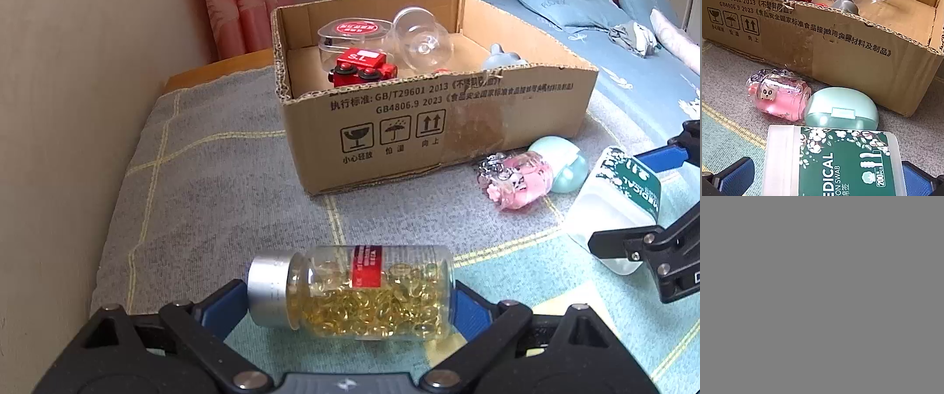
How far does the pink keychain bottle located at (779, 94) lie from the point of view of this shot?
Looks like 184 mm.
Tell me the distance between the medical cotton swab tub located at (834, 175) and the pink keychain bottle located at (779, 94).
Looks like 82 mm.
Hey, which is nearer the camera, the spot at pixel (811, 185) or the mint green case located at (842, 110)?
The spot at pixel (811, 185), by the look of it.
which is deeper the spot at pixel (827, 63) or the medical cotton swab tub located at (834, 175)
Probably the spot at pixel (827, 63).
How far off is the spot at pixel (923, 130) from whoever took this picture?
Approximately 202 mm.
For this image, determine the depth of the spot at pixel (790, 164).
It's about 131 mm away.
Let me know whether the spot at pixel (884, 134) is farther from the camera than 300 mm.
No.
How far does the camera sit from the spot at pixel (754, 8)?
192 mm from the camera.
